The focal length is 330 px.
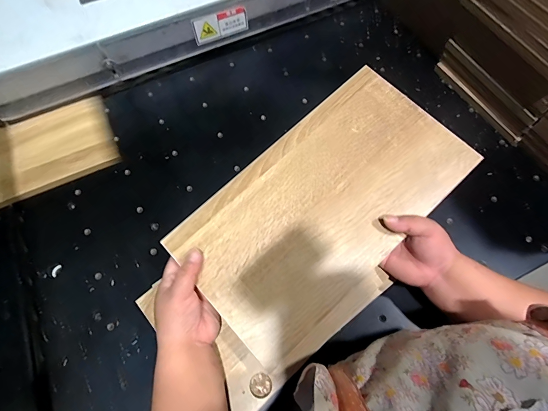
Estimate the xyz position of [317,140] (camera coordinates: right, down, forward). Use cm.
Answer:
(5.7, -8.5, 42.8)

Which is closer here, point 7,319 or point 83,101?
point 7,319

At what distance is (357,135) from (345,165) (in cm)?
4.6

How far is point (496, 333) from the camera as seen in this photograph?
25.7 cm

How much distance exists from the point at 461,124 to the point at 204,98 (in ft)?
1.489

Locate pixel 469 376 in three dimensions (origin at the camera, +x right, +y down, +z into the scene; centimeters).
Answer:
(13.4, 11.7, 22.4)

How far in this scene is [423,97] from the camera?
58.5cm

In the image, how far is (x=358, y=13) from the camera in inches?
26.81

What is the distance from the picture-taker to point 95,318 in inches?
17.67

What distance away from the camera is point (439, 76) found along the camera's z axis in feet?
1.977

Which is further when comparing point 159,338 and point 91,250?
point 91,250

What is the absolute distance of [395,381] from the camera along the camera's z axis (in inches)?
9.53

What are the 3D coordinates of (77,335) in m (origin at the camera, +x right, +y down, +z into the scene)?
(-0.266, 0.175, 0.441)

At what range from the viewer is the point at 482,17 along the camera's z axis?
0.483 metres

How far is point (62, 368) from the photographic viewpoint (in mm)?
426

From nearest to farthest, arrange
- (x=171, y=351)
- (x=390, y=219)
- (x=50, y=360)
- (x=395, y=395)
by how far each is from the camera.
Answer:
(x=395, y=395), (x=171, y=351), (x=390, y=219), (x=50, y=360)

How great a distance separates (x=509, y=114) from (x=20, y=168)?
795 mm

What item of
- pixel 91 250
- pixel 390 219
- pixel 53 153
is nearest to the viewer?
pixel 390 219

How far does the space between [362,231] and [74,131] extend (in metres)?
0.511

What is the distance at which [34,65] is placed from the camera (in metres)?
0.511

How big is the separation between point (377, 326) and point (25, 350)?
0.472 meters

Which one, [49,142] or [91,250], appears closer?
[91,250]

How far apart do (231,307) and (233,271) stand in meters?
0.039
